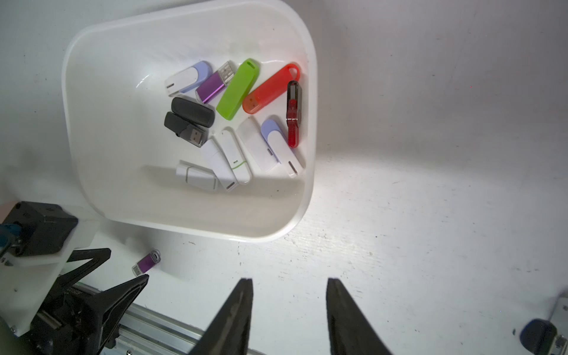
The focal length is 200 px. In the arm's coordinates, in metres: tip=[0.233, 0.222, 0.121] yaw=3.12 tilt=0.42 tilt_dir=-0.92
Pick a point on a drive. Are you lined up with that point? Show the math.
Drive: pixel (146, 262)
Going straight down, the gripper lands at: (315, 213)
Offset right in the picture ≈ -0.228 m
Offset up in the picture ≈ -0.086 m
Picture right, in the arm's axes = (cos(yaw), sin(yaw)) = (cos(3.12), sin(3.12)) = (-1.000, 0.022)
Picture up, in the arm's axes = (-sin(yaw), cos(yaw)) = (-0.022, -1.000)
Move = offset right * picture right + offset up * picture up = -0.228 * (-1.000, 0.022) + (-0.086) * (-0.022, -1.000) = (0.230, 0.081) m
Target = tip + move = (0.233, 0.222) + (0.230, 0.081) = (0.463, 0.303) m
Distance to move = sqrt(0.230^2 + 0.081^2) = 0.244 m
Lined up (within 0.02 m)? 0.244 >= 0.02, so no
